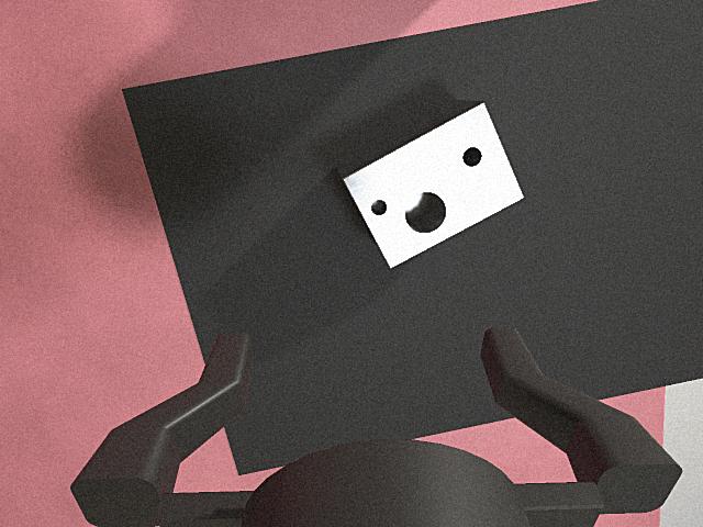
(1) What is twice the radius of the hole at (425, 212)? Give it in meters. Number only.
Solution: 0.02
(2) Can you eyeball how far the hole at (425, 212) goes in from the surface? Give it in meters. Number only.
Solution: 0.03
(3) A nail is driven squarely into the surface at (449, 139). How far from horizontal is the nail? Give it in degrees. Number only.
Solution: 90
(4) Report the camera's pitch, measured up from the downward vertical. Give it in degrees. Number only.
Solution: 19
